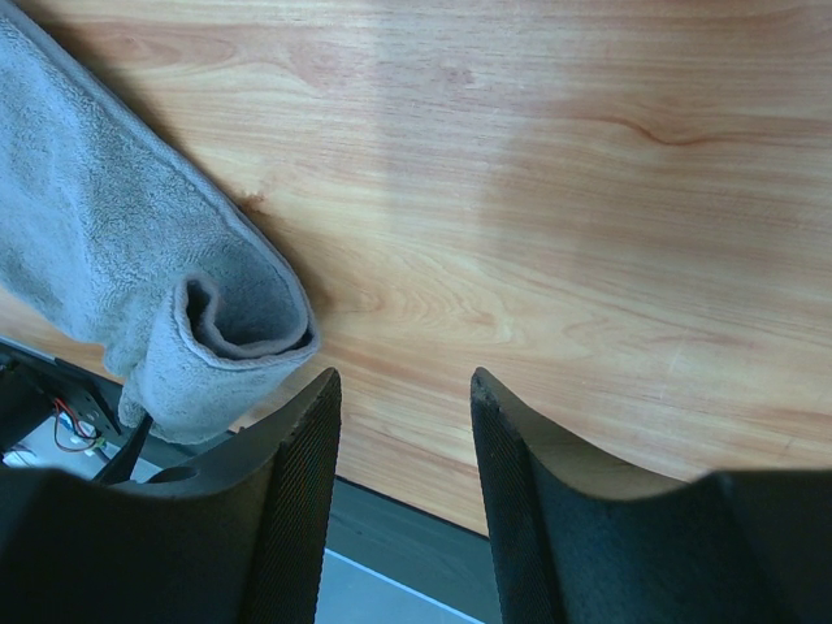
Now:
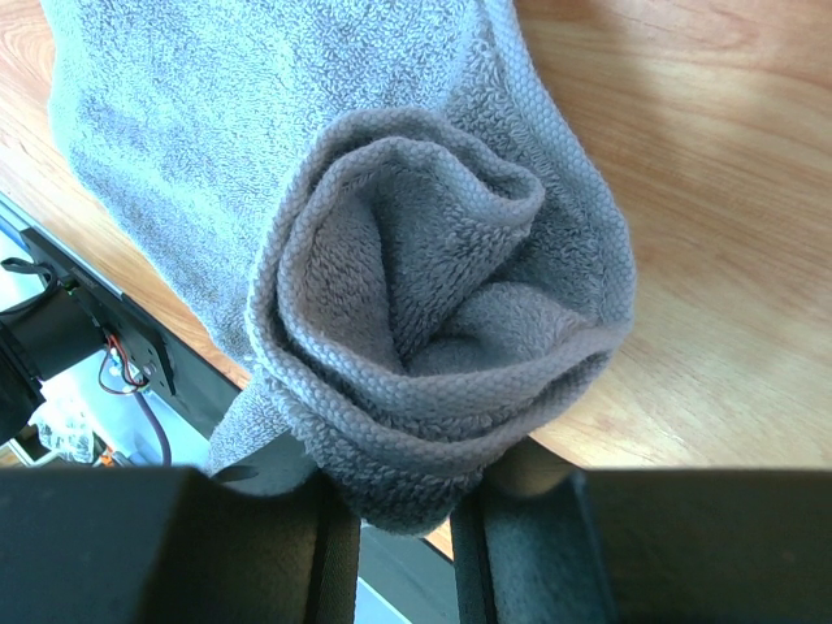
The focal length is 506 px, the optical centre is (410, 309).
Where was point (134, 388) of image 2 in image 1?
[90, 442]
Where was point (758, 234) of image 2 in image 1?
[300, 144]
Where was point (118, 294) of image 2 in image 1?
[52, 360]
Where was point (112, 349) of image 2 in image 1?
[61, 412]
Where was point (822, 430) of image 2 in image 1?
[394, 246]
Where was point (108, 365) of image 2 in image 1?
[61, 427]
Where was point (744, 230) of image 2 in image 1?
[294, 145]
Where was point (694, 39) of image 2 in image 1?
[219, 56]
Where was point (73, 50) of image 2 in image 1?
out of view
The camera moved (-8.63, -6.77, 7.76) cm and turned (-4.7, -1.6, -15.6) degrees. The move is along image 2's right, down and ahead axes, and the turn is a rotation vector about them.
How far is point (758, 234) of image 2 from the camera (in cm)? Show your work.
In image 1: (300, 144)
Lens distortion: small
Corrected for the turn = (300, 144) rotated by (4.7, 1.6, 15.6) degrees = (367, 75)
Disparity in x = 367 − 758 = -391 px
Pixels from centre = 367 − 410 = -43 px
Depth = (focal length × move right − pixels from centre × move ahead) ÷ disparity = (506 × (-8.63) − (-43) × 7.76) ÷ (-391) = (-4366.78 − (-333.68)) ÷ (-391) = -4033.1 ÷ (-391) = 10.3 cm
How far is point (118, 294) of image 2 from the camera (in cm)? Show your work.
In image 1: (52, 360)
Lens distortion: small
Corrected for the turn = (52, 360) rotated by (4.7, 1.6, 15.6) degrees = (77, 224)
Disparity in y = 224 − 294 = -70 px
Pixels from centre = 224 − 309 = -85 px
Depth = (focal length × move down − pixels from centre × move ahead) ÷ disparity = (506 × (-6.77) − (-85) × 7.76) ÷ (-70) = (-3425.62 − (-659.6)) ÷ (-70) = -2766.02 ÷ (-70) = 39.5 cm
